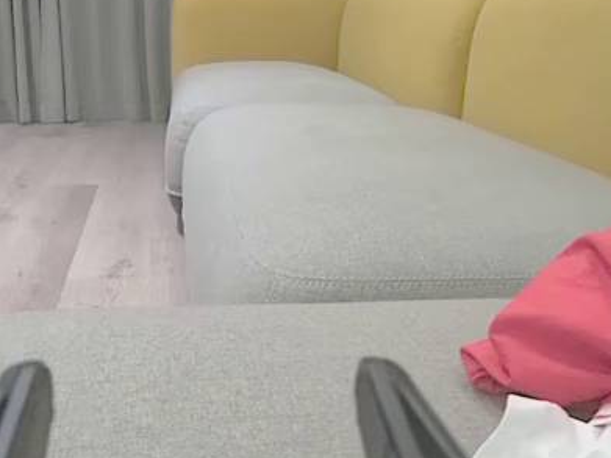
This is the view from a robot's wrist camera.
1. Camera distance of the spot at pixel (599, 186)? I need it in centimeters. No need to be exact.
101 cm
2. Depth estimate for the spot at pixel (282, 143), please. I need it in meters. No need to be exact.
1.17 m
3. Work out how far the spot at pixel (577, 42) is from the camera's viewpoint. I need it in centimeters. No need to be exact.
134 cm
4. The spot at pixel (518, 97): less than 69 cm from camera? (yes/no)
No
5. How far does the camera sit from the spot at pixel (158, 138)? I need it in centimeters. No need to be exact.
331 cm
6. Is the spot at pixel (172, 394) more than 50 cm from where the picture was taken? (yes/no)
No
